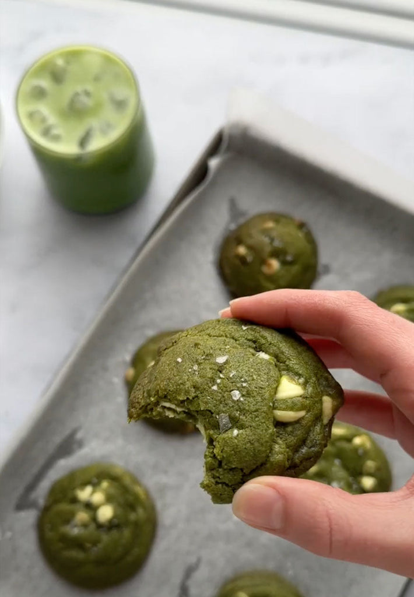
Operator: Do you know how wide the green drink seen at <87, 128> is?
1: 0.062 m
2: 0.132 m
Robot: 1
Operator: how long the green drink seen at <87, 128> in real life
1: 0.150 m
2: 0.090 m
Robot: 2
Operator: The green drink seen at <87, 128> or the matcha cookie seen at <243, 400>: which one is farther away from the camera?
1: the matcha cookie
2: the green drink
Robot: 2
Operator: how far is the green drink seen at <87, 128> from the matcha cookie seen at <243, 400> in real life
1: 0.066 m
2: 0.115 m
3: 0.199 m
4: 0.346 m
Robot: 3
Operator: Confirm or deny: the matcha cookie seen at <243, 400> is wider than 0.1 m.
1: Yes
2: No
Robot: 2
